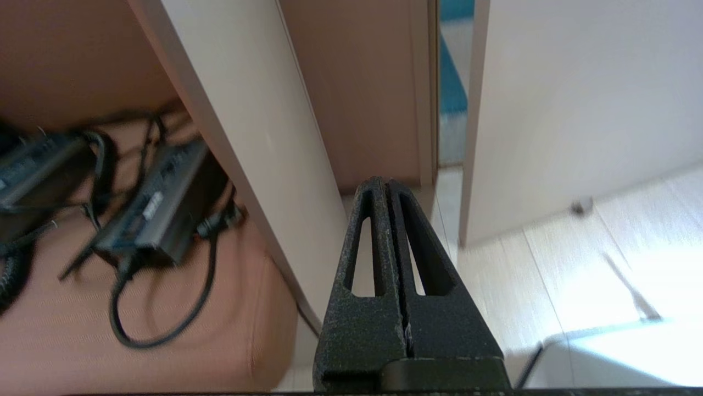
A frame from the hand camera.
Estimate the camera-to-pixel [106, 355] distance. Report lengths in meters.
approx. 0.422 m
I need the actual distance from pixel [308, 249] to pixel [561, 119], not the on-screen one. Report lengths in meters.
approx. 0.505 m
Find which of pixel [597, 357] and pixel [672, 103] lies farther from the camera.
pixel [672, 103]
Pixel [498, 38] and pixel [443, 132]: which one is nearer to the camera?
pixel [498, 38]
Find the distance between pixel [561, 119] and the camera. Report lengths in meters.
approx. 0.624 m
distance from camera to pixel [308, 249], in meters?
approx. 0.608 m
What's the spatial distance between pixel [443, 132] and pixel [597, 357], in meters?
approx. 0.860 m
